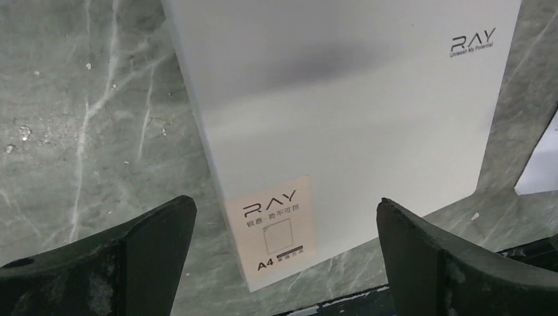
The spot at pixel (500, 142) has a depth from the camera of 11.9 inches.
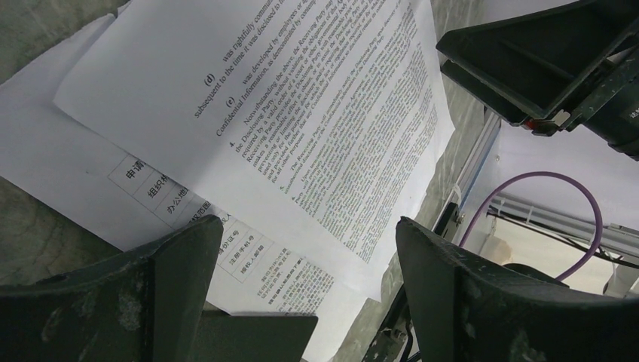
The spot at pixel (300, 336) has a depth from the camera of 9.4 inches.
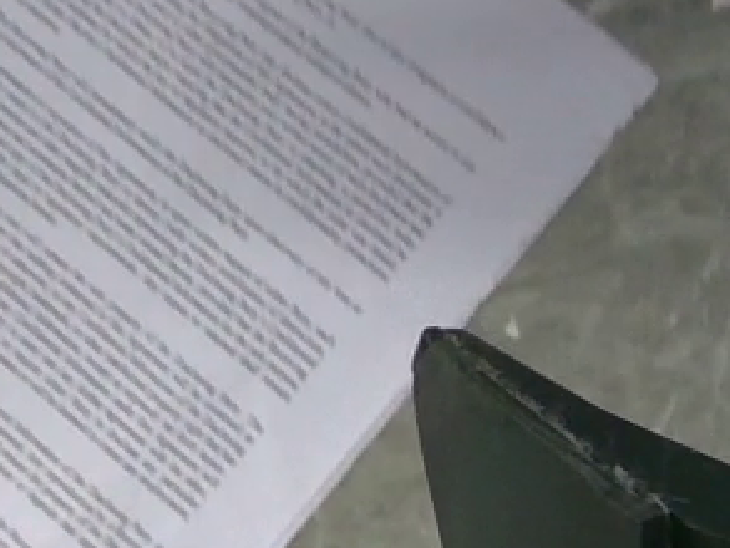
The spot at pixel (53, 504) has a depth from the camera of 12.8 inches.
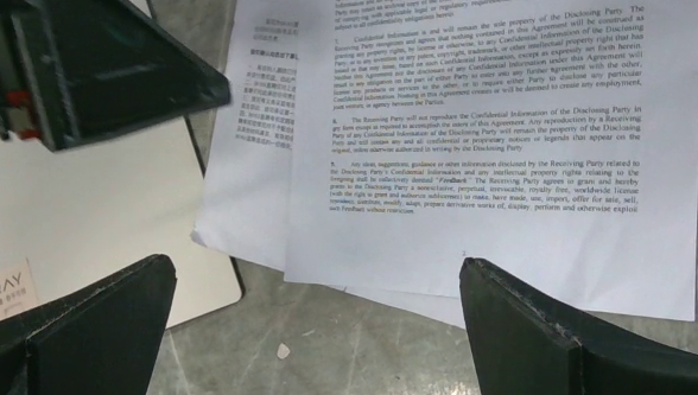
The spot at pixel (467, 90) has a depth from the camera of 10.9 inches.
